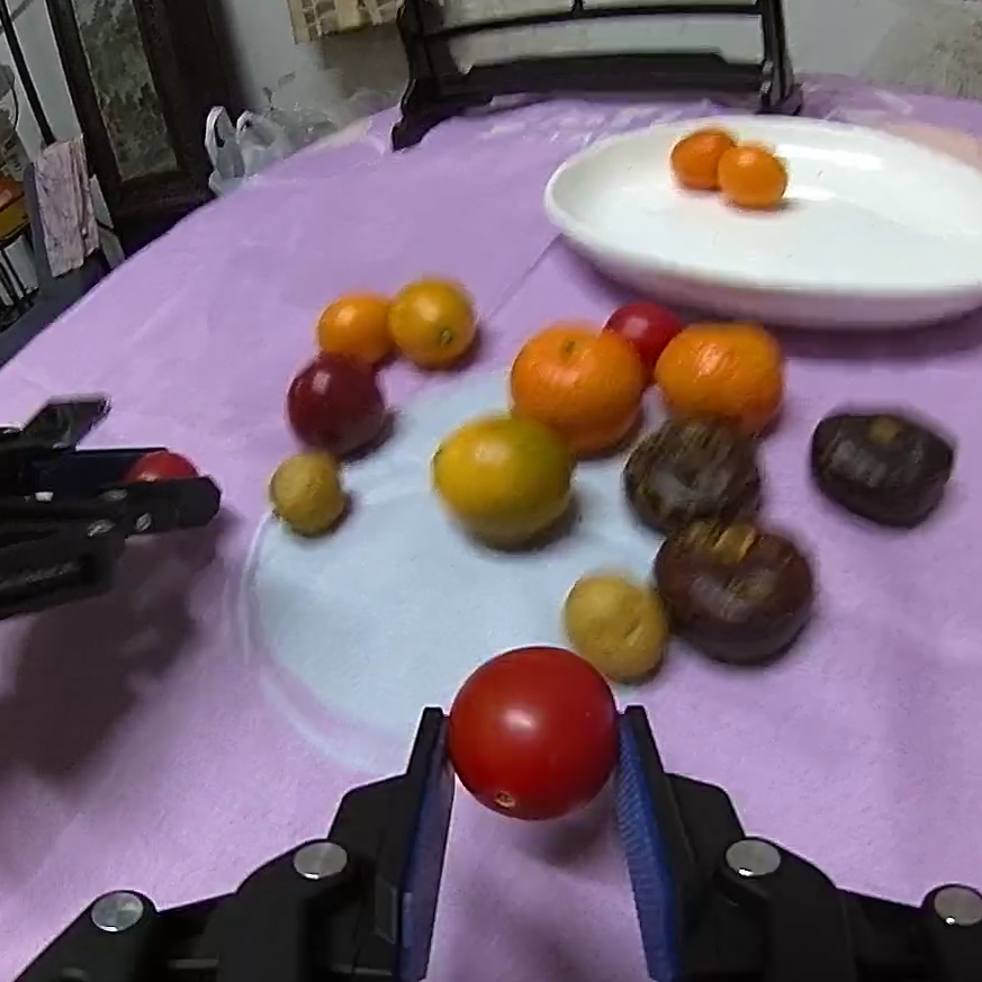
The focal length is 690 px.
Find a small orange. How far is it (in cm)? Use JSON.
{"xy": [576, 379], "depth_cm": 21.3}
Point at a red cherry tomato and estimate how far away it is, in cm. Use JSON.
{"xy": [532, 724], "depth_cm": 10.4}
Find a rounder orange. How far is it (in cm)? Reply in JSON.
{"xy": [432, 318], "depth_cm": 26.5}
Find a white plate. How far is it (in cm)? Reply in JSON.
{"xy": [888, 232], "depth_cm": 30.5}
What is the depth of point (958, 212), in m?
0.297
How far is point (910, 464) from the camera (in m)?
0.178
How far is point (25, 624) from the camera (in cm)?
22.7
